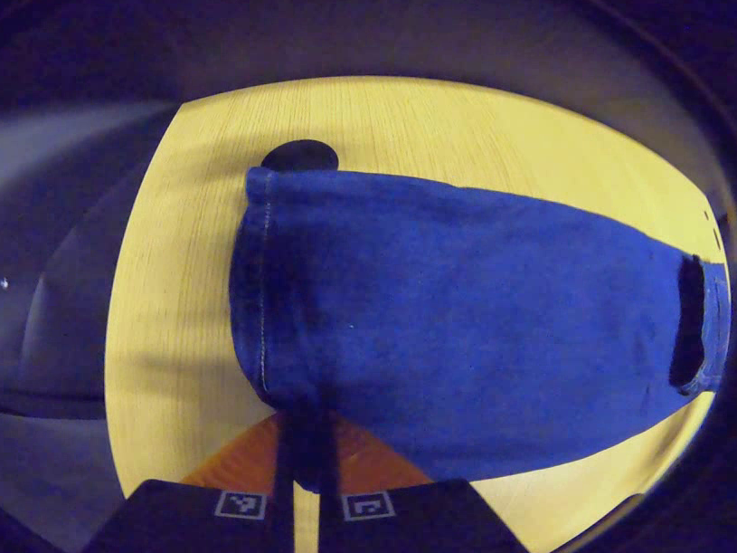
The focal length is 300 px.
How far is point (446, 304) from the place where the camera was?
0.162 m

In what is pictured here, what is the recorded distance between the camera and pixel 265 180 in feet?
0.565

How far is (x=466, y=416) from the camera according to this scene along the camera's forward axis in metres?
0.143

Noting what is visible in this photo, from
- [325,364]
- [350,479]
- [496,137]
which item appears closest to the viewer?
[350,479]

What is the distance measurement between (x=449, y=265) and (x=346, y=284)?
0.063 metres

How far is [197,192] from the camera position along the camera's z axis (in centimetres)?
18.0

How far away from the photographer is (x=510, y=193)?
0.184m

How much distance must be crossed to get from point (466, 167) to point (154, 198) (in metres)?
0.245

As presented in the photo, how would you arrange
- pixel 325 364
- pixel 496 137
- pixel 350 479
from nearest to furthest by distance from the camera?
pixel 350 479 < pixel 325 364 < pixel 496 137

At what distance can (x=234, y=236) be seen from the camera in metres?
0.174

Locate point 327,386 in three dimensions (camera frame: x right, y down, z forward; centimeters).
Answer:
(-2.0, 6.8, 14.6)

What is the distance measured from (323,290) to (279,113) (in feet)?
0.570

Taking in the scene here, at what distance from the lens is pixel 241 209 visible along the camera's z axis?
179mm

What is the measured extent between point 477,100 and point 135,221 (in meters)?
0.328

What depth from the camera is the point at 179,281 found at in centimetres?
16.6

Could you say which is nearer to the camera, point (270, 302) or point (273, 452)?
point (273, 452)

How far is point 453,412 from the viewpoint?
14.4 cm

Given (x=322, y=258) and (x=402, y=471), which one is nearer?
(x=402, y=471)

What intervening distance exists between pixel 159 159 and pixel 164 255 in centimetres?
10.9

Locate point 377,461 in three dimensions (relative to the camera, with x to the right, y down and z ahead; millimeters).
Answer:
(8, 82, 94)

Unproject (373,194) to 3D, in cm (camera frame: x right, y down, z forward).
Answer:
(0.5, -5.8, 17.5)

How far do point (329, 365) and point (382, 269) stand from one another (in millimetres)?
68
